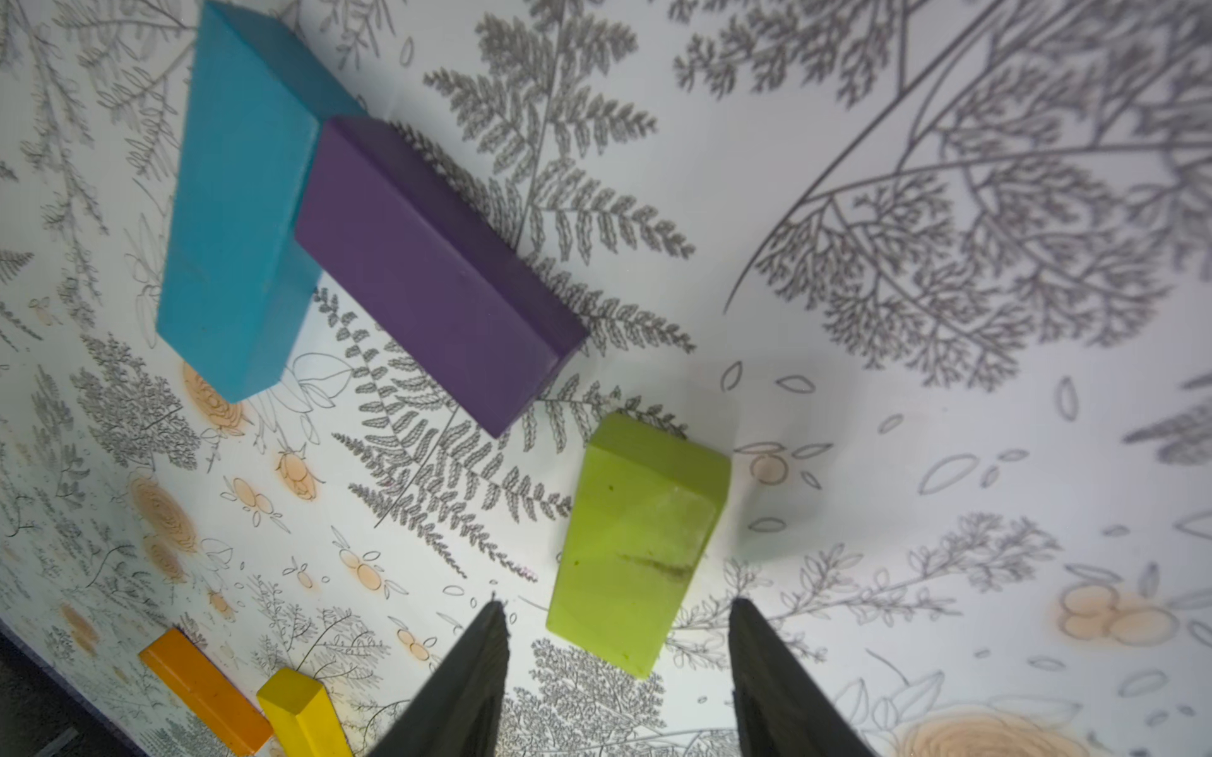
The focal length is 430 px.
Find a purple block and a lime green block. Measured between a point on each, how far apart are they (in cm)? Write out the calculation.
Purple block: pixel (433, 275), depth ≈ 8.3 cm
Lime green block: pixel (639, 544), depth ≈ 9.3 cm
Offset across the image ≈ 6.7 cm
Depth offset = 9.3 - 8.3 = 1.0 cm
Straight-line distance = sqrt(offset across the image^2 + depth offset^2) = sqrt(6.7^2 + 1.0^2) = 6.8 cm
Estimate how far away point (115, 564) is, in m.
0.250
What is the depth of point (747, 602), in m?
0.091
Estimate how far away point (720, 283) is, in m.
0.081
